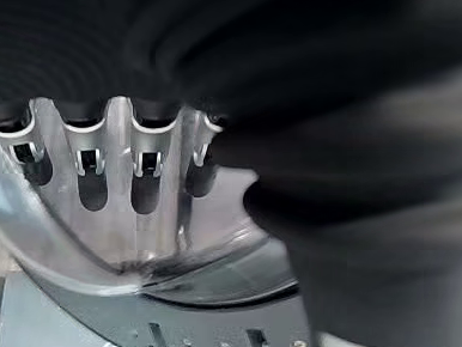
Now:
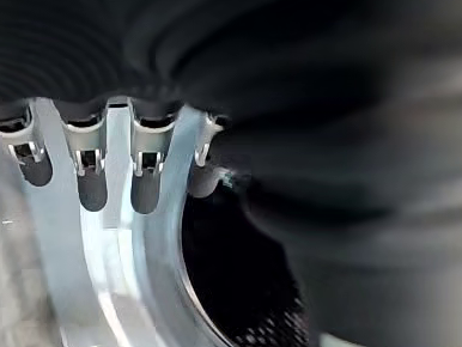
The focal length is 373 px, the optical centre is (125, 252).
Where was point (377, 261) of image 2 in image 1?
on the gripper
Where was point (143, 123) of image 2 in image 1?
on the gripper
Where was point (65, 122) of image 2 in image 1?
on the gripper
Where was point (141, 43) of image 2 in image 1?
on the gripper
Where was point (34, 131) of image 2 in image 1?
on the gripper
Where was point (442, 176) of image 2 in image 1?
on the gripper
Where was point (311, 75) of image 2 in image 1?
on the gripper
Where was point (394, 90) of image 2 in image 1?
on the gripper
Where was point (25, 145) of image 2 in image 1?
on the gripper
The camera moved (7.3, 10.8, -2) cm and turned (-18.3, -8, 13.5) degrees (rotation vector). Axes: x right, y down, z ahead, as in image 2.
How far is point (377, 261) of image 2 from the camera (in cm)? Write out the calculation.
Match in image 1: it moves with the camera, so can't triangulate
Depth by eye ≈ 5.7 cm
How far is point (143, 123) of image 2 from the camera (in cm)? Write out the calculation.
Match in image 1: it moves with the camera, so can't triangulate
Depth by eye ≈ 13.8 cm
